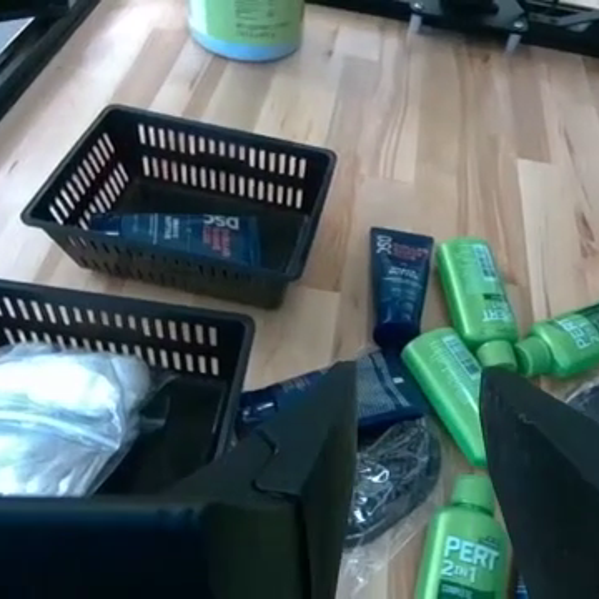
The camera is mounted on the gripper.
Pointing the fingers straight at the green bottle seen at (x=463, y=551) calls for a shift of 3.2 cm to the right and 13.6 cm down.
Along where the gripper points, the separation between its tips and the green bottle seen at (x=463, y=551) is 9.7 cm.
